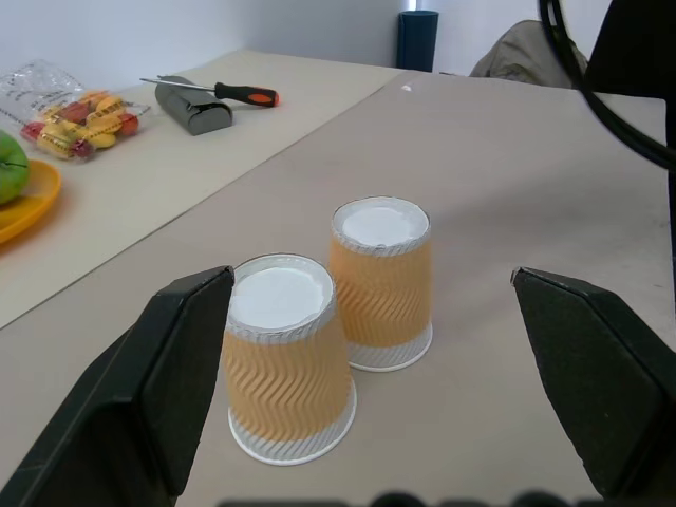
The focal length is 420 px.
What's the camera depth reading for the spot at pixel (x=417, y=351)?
~259 mm

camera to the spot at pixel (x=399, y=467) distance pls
~205 mm

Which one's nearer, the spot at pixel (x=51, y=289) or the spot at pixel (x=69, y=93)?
the spot at pixel (x=51, y=289)

